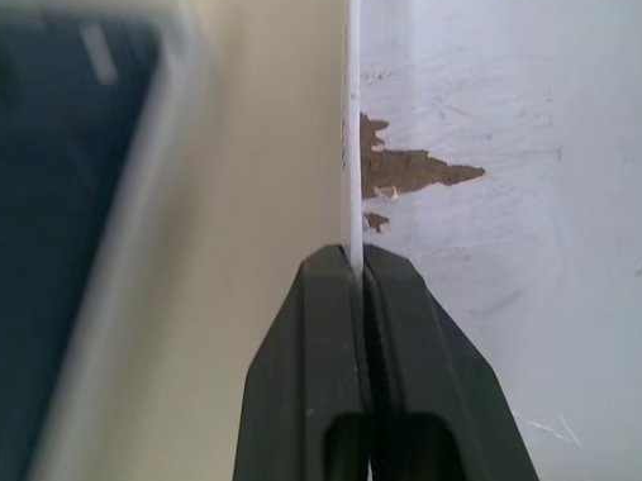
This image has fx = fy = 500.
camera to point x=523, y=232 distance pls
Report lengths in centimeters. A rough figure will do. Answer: Maybe 12 cm.
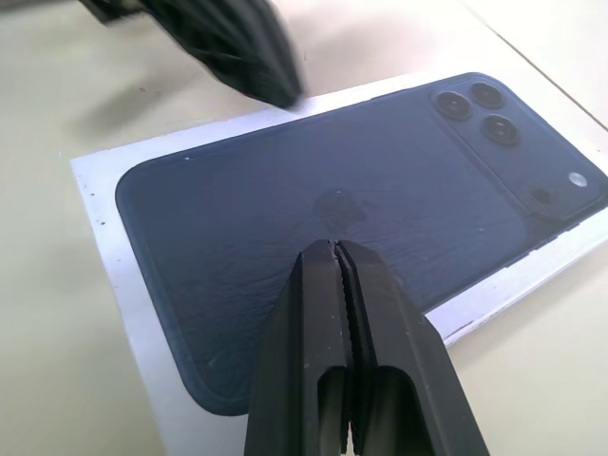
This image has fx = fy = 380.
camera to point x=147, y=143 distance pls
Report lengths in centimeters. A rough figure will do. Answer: Maybe 14 cm.
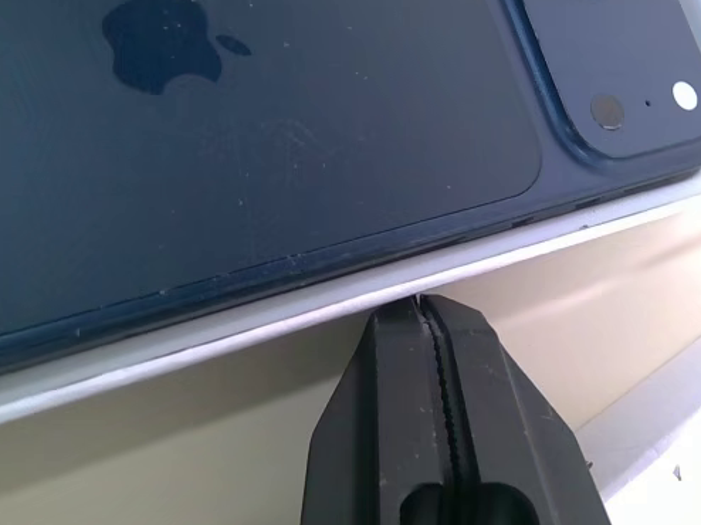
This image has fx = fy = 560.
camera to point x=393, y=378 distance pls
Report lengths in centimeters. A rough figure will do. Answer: Maybe 7 cm.
